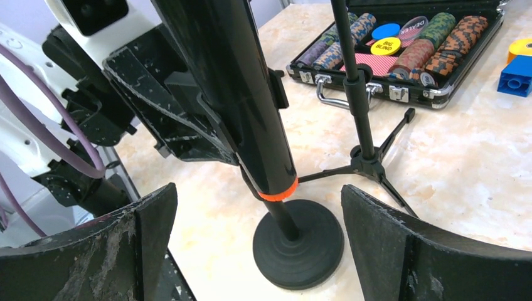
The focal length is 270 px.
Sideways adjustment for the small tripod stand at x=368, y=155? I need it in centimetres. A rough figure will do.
About 12 centimeters to the right.
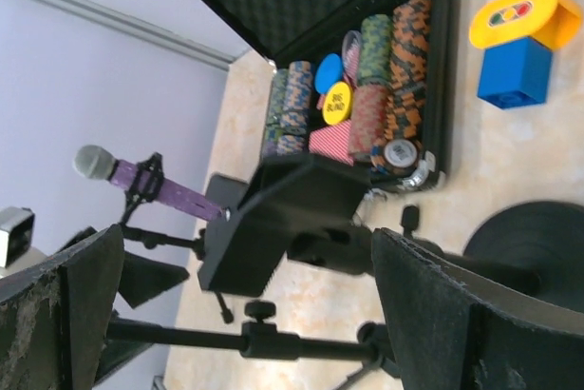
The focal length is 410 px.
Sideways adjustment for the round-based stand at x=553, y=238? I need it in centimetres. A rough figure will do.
About 18 centimeters to the right.
